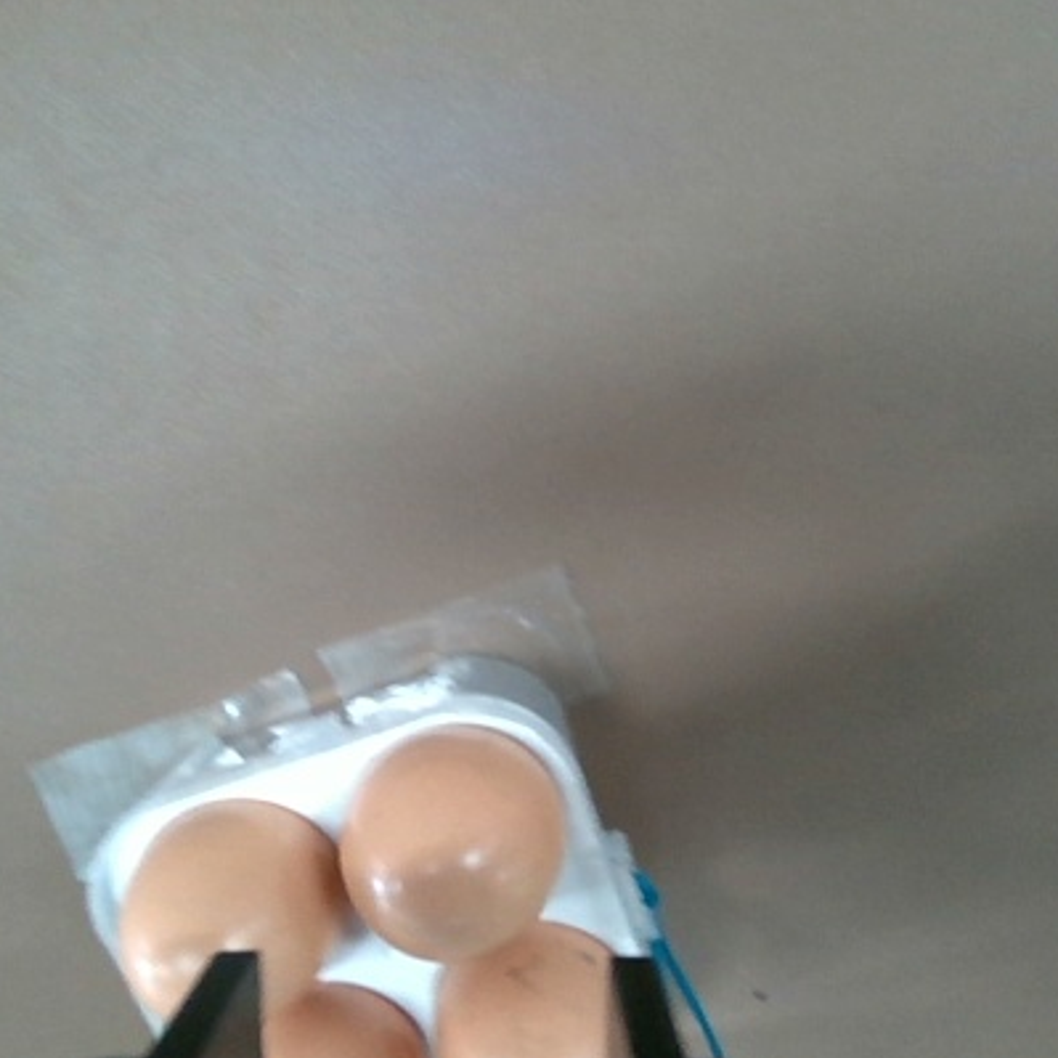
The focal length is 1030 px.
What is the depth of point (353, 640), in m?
0.225
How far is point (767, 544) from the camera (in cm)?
21.6
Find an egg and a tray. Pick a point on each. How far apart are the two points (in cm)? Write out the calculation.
Egg: pixel (457, 836), depth ≈ 18.3 cm
Tray: pixel (518, 709), depth ≈ 19.8 cm
Difference in the image plane ≈ 2.4 cm
Depth difference = 19.8 − 18.3 = 1.5 cm
Total distance = √(difference in the image plane² + depth difference²) = √(2.4² + 1.5²) = 2.8 cm
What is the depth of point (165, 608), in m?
0.225
